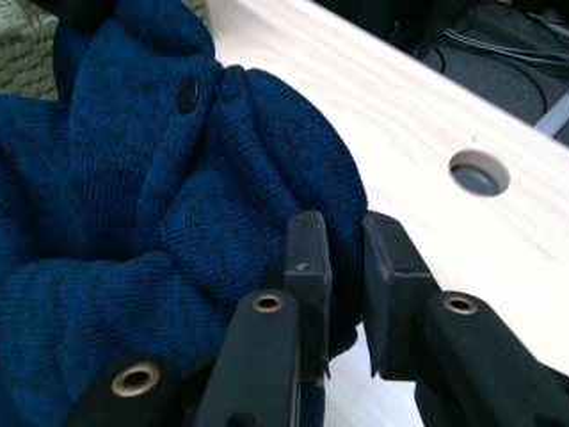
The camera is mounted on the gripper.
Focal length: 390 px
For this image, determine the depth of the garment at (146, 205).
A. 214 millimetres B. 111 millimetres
B
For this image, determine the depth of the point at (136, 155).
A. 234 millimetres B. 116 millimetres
B
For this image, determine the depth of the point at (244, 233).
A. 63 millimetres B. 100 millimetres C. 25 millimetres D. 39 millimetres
B
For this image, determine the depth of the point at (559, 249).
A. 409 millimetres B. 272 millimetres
B
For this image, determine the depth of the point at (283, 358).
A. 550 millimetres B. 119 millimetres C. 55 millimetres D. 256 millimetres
C
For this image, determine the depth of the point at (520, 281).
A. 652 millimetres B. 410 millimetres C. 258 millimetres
C
